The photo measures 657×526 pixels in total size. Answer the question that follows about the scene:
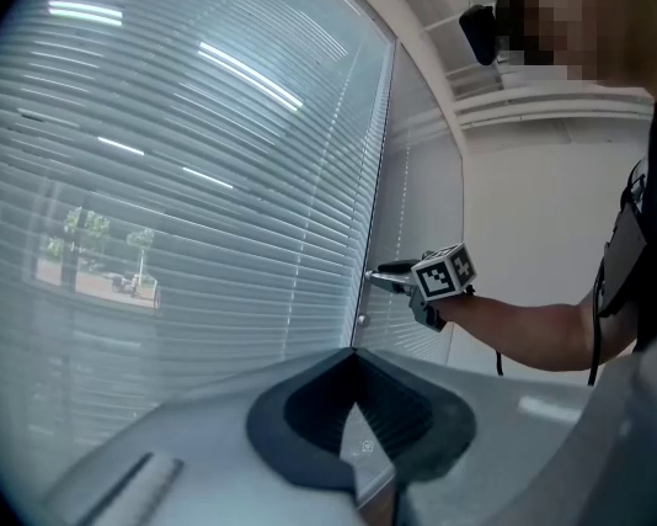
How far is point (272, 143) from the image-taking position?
0.29m

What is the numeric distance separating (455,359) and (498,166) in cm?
164.8

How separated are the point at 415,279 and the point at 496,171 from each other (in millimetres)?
1725

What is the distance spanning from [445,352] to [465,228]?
37.82 inches

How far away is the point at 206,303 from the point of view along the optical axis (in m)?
0.24

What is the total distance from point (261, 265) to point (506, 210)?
5.596 feet

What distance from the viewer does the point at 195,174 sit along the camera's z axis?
8.65 inches

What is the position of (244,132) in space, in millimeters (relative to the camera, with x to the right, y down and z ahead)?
(-143, -209, 255)

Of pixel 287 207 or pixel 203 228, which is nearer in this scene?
pixel 203 228

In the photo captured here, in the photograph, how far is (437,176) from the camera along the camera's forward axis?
81.1 cm

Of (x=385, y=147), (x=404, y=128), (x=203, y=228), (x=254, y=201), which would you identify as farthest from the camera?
(x=404, y=128)

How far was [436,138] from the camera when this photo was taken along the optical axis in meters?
0.82

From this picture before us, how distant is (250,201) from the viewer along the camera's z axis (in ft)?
0.91

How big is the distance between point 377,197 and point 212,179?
0.39 m

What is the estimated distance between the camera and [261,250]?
0.30m

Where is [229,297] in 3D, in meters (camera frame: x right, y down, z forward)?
(-0.148, 0.052, 0.264)

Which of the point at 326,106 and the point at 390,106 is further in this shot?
the point at 390,106

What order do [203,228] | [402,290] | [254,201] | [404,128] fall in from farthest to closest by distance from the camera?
[404,128]
[402,290]
[254,201]
[203,228]

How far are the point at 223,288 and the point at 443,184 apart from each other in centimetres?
112.4

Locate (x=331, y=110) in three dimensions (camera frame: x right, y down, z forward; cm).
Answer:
(-0.3, -36.6, 36.8)

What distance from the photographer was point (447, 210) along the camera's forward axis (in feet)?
3.01

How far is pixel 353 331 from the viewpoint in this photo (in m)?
0.42

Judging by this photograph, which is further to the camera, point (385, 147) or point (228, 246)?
point (385, 147)
